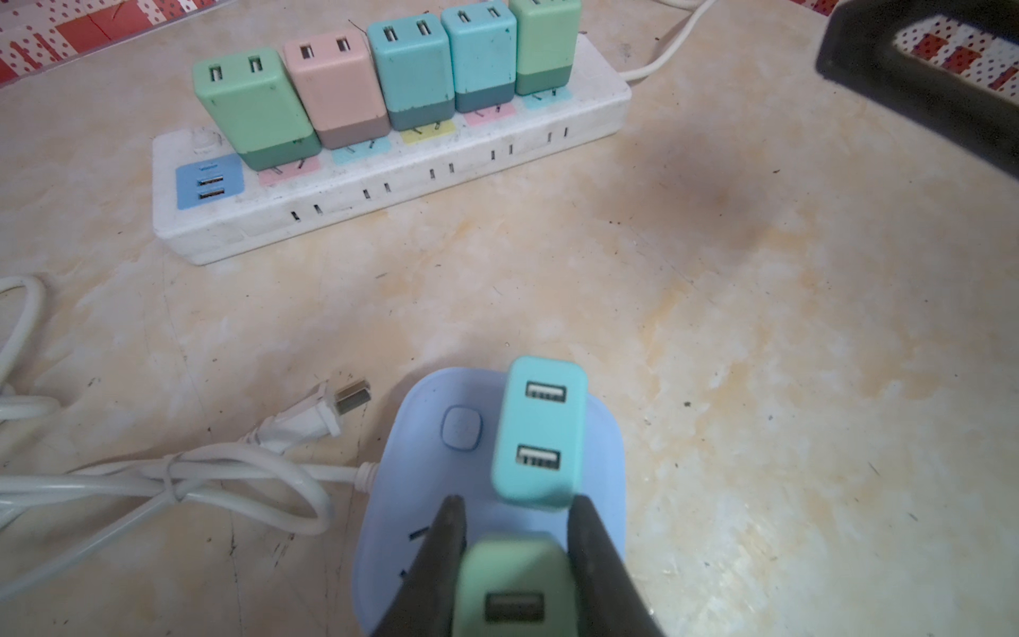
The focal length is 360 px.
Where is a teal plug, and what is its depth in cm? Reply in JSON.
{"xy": [537, 430], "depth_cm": 10.6}
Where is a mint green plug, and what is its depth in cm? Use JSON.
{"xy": [512, 584], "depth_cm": 6.6}
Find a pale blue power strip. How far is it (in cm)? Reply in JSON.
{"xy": [420, 474], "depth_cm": 14.1}
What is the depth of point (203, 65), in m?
0.17
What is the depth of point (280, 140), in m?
0.20
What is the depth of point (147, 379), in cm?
18.3
